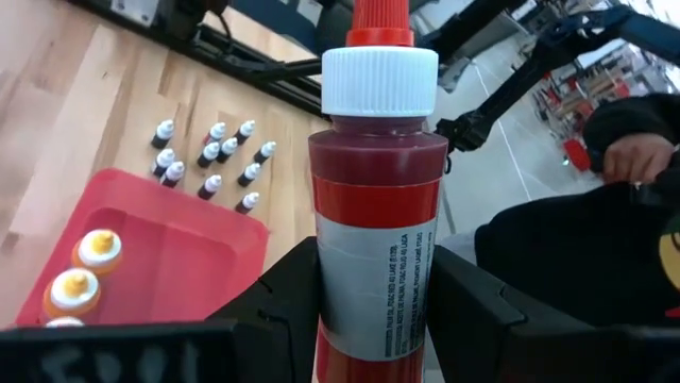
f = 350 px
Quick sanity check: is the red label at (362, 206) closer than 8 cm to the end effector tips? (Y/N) Y
